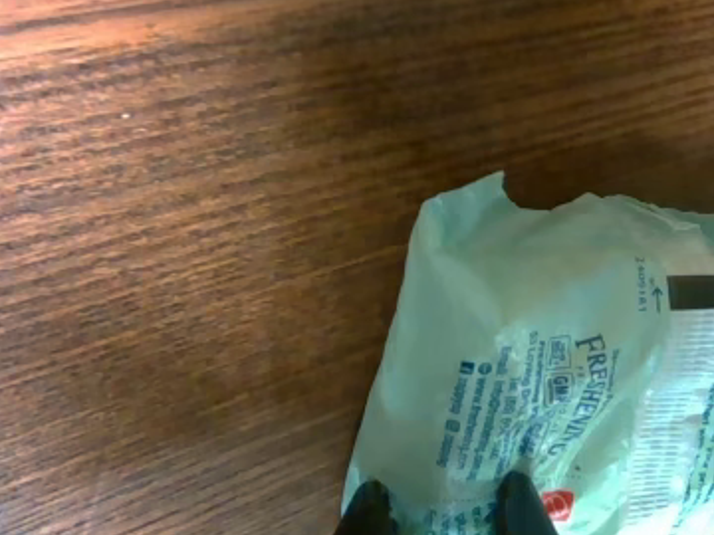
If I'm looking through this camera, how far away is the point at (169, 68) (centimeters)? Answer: 7.2
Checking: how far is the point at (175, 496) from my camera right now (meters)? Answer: 0.095
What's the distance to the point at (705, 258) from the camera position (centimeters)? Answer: 9.0
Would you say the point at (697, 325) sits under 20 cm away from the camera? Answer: yes
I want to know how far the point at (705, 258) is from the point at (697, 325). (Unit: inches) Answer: 0.4
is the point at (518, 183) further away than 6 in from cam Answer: no
